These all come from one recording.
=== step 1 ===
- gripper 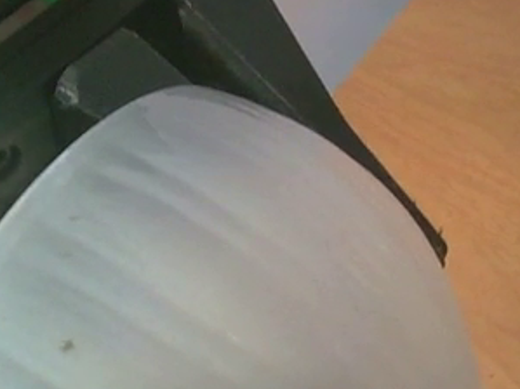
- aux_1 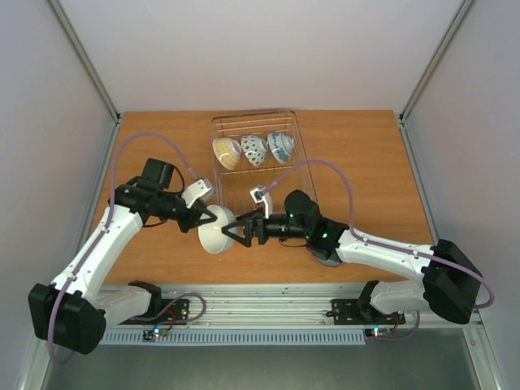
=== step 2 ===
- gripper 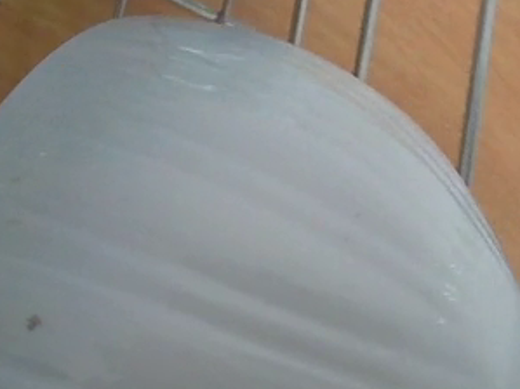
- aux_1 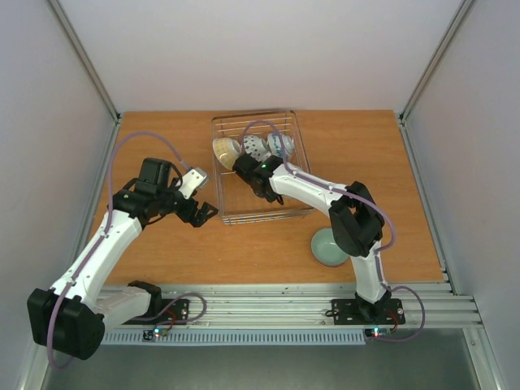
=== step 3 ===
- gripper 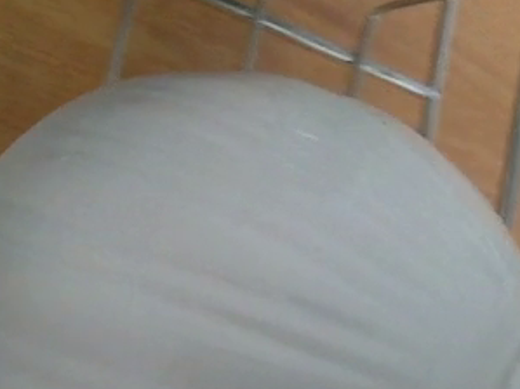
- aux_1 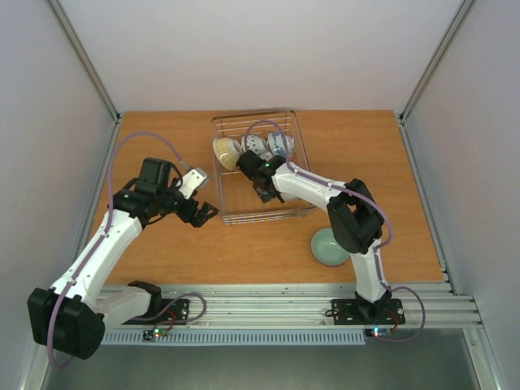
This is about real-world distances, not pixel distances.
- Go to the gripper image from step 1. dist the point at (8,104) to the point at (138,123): 4 centimeters.
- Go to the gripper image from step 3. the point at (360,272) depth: 8 centimeters.
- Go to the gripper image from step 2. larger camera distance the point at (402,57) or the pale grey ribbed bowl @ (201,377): The point at (402,57).
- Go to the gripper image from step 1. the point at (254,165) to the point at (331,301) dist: 2 centimeters.
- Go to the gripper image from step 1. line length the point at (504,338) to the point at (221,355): 30 centimeters.
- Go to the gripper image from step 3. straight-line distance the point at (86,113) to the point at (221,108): 2 centimeters.
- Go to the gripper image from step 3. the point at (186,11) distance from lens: 18 centimeters.
